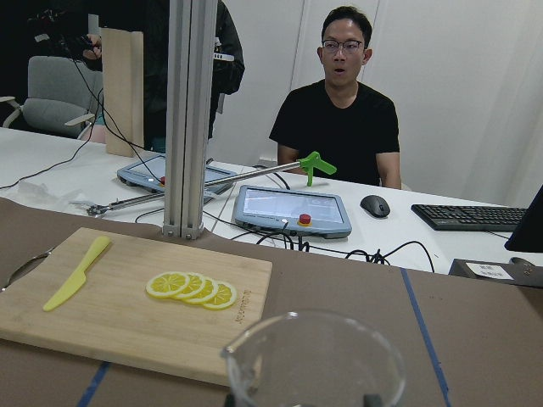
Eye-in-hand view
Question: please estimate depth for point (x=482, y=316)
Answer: I'd estimate 0.61 m.

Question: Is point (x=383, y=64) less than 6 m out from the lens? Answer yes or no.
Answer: yes

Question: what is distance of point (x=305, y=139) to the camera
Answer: Depth: 1.57 m.

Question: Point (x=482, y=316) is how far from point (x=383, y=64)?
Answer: Close to 2.07 m.

